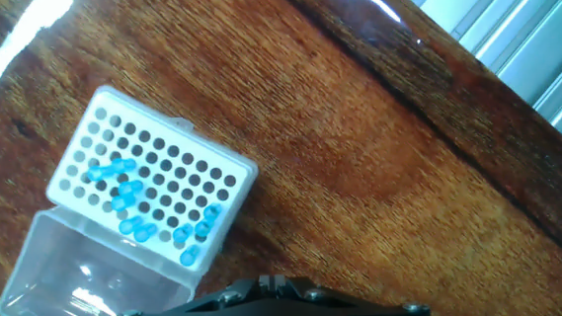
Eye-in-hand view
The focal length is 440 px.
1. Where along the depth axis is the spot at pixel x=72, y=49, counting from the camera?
About 0.344 m.
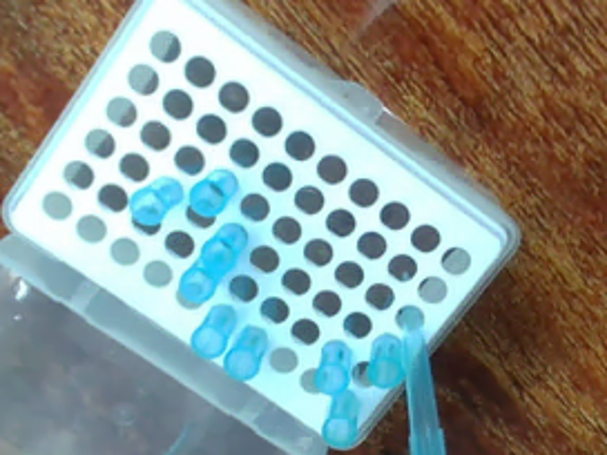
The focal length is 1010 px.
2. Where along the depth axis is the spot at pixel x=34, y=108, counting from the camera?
About 0.331 m.
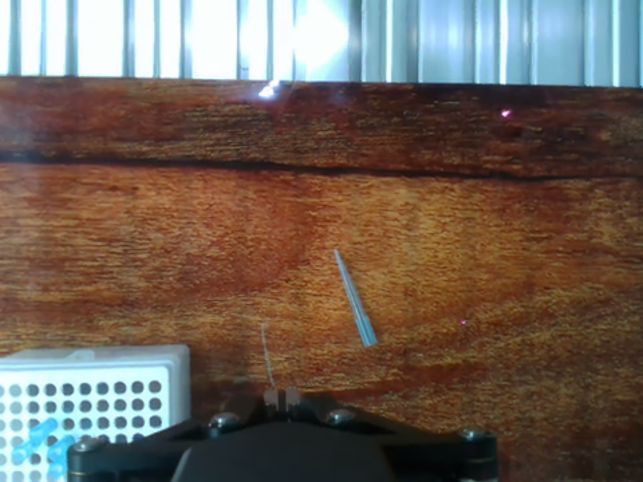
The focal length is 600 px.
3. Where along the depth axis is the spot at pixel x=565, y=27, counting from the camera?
About 0.429 m.
